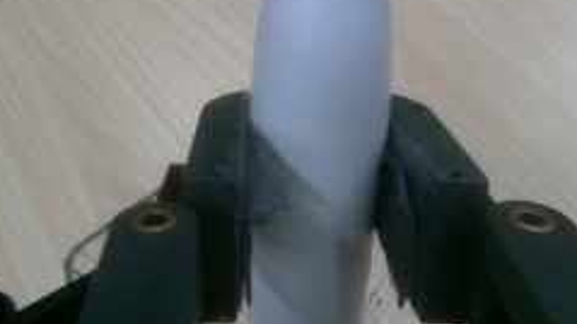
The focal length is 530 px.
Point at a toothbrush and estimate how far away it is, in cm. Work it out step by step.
Location: (322, 61)
Edge pixels: (252, 98), (389, 99)
Size in the image = sqrt((389 - 252)**2 + (99 - 98)**2) = 137 px
True size ~ 2.3 cm
Distance = focal length * true size / size in the image = 530 * 2.3 / 137 = 8.9 cm
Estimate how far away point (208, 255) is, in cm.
7.5
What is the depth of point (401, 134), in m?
0.09
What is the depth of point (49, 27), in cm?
35.1
